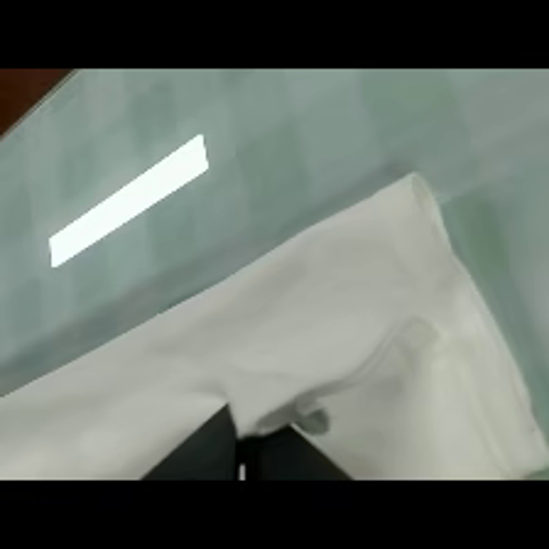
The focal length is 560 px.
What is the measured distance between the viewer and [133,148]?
1.291 feet

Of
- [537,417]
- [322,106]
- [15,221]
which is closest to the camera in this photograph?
[537,417]

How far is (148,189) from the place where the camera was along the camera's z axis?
38.0cm

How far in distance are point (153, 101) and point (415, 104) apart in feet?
0.619

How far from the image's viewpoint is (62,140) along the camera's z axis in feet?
1.467

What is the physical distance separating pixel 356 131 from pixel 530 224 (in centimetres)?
9.9

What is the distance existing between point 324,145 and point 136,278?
0.516 ft

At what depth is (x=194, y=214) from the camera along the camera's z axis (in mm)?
353

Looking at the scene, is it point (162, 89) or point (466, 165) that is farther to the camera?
point (162, 89)

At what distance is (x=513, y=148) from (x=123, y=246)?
0.820 ft

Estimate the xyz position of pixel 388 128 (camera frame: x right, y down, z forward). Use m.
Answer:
(0.074, -0.087, 0.277)

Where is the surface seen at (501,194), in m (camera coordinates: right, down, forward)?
(0.112, -0.048, 0.241)

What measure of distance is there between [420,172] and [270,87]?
0.110m

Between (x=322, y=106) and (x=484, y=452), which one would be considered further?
(x=322, y=106)

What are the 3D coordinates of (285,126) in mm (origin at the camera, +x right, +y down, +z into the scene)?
(27, -101, 315)

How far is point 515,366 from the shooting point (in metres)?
0.227

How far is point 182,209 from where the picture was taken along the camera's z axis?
0.360 meters

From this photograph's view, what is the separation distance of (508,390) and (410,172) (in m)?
0.109

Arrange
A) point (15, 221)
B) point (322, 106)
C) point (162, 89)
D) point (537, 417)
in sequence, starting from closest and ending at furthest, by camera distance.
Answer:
point (537, 417) < point (322, 106) < point (162, 89) < point (15, 221)

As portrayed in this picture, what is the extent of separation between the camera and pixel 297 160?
30.9cm

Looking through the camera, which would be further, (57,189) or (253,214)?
(57,189)

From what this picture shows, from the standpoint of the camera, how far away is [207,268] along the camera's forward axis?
344mm

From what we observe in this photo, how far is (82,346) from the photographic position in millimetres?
406
